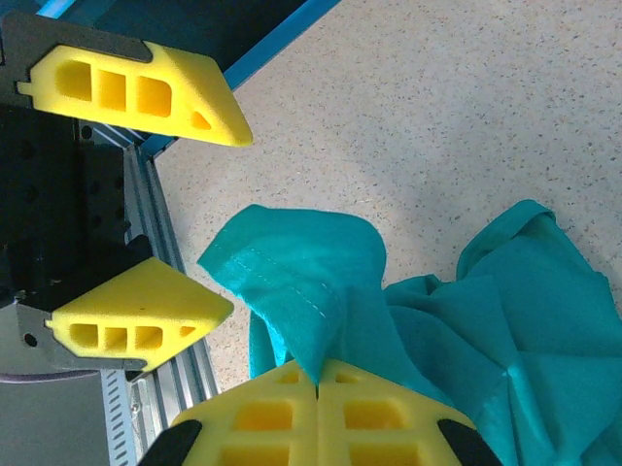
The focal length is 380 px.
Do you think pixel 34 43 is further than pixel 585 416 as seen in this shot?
No

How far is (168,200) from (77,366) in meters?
0.44

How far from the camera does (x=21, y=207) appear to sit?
0.14m

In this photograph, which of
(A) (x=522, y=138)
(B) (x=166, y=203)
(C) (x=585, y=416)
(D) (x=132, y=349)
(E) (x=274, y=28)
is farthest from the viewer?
(E) (x=274, y=28)

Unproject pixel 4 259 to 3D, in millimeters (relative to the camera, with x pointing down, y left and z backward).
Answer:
(9, 116, -141)

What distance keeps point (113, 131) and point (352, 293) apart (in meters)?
0.66

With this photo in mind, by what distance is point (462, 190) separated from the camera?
0.36 meters

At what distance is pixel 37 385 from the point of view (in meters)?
0.53

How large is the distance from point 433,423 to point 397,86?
0.44 m

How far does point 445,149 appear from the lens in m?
0.39

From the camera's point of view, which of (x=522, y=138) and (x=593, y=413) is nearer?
(x=593, y=413)

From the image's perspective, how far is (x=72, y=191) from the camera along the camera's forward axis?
0.16 metres

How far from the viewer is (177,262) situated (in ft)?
1.65

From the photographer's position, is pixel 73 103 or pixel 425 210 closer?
pixel 73 103

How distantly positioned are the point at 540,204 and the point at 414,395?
0.31m

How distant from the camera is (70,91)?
114 mm

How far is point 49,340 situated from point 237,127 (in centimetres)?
10.7

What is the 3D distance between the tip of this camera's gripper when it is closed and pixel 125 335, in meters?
0.09

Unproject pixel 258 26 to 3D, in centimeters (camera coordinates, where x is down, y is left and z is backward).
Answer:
(-34.2, 8.8, -61.4)

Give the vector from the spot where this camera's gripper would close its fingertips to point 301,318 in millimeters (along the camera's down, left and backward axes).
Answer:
(-14, 4, -2)

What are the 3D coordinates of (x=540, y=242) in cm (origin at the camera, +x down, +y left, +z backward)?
(0.4, -17.7, -29.2)

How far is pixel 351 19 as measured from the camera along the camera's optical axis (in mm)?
529

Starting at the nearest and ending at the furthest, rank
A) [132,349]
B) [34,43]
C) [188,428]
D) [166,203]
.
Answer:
[188,428] → [34,43] → [132,349] → [166,203]

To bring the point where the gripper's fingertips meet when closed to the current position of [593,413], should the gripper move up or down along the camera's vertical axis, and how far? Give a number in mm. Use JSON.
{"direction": "down", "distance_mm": 61}

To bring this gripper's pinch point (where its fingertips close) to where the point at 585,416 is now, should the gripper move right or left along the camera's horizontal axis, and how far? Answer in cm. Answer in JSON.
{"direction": "right", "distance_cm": 14.5}

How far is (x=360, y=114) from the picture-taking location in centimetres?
45.5

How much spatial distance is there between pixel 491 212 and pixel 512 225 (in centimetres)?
3.9
